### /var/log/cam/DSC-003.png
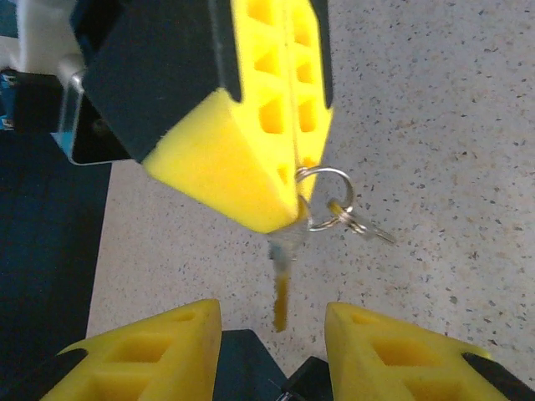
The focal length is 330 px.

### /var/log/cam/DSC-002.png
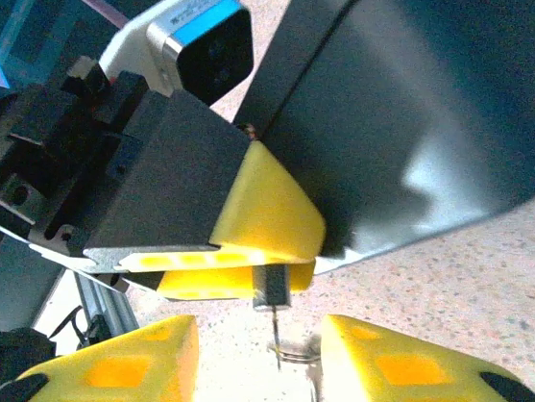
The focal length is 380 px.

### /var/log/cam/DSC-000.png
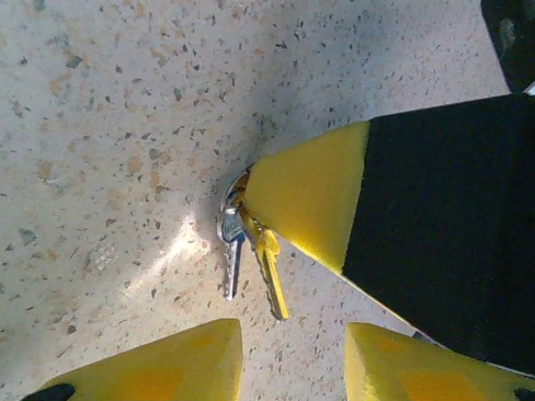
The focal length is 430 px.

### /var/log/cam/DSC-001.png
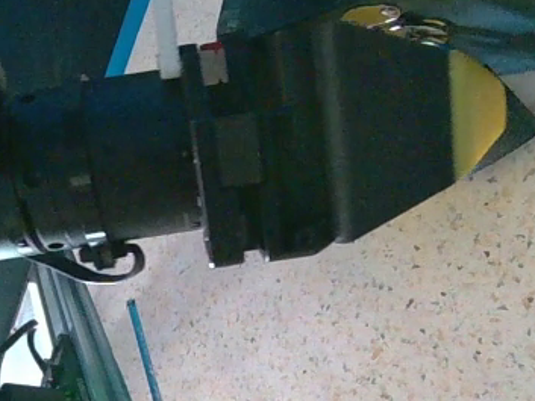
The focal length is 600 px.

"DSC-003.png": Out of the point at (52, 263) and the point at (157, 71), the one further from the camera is the point at (52, 263).
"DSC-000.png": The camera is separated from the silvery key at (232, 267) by 13.9 cm.
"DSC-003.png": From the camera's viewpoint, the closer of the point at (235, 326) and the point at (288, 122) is the point at (288, 122).
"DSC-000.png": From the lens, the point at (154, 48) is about 9.8 cm away.
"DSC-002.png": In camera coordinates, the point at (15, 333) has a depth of 40.0 cm.
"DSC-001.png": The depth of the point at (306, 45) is 16.7 cm.
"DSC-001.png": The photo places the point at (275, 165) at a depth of 17.1 cm.
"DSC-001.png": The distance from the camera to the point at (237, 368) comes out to 31.7 cm.
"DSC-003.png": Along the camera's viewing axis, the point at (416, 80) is 20.3 cm out.
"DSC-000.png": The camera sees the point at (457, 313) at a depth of 8.3 cm.
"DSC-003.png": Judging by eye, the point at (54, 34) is 12.1 cm from the camera.
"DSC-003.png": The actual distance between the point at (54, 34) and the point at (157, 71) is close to 8.2 cm.
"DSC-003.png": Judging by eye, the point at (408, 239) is 18.4 cm from the camera.
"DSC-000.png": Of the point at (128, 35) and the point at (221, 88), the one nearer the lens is the point at (128, 35).
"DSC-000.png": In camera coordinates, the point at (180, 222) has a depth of 11.7 cm.
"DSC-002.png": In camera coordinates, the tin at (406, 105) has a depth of 9.1 cm.
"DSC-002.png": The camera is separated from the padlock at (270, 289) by 12.6 cm.
